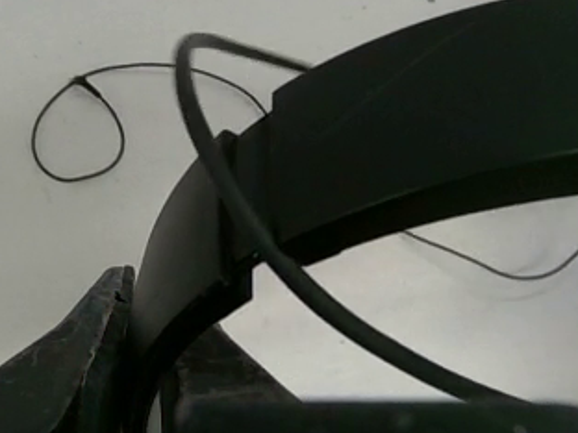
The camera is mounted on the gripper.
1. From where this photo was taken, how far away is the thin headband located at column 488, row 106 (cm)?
7.2
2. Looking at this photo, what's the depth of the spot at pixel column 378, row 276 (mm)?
559
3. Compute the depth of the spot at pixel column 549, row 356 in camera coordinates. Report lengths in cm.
56.5
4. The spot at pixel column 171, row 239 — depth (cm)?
9.8
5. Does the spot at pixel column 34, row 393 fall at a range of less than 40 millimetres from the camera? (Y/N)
N
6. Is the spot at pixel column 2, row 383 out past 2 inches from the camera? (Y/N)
Y
